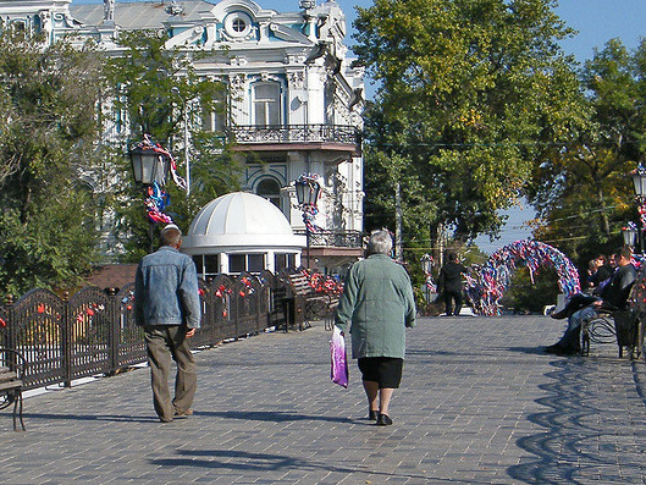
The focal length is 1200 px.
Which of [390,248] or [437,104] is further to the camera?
[437,104]

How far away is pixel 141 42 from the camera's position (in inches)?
1888

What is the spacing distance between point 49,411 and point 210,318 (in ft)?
26.7

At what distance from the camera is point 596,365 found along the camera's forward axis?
52.2ft

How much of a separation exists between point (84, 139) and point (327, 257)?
53.0 ft

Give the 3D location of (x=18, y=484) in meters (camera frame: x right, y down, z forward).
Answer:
(-2.09, 1.66, 8.31)

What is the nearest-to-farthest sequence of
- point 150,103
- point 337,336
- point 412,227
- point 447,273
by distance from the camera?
point 337,336
point 447,273
point 150,103
point 412,227

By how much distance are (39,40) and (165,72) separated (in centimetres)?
934

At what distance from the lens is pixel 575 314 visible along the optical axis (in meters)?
17.6

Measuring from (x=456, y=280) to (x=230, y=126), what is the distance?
2110 centimetres

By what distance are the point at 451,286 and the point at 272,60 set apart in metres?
22.4

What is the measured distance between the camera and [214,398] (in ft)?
43.0

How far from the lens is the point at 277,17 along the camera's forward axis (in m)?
53.6

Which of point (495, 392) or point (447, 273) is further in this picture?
point (447, 273)

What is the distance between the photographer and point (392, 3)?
167ft

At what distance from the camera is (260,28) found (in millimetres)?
52591

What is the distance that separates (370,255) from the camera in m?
11.0

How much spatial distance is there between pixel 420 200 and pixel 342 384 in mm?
44753

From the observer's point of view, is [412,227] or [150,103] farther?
[412,227]

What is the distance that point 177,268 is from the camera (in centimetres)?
1144

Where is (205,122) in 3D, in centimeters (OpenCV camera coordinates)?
(-503, -514, 5210)

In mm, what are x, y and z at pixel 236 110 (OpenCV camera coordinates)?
(-3765, -5733, 52729)

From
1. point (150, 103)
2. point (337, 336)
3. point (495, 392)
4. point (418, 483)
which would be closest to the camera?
point (418, 483)
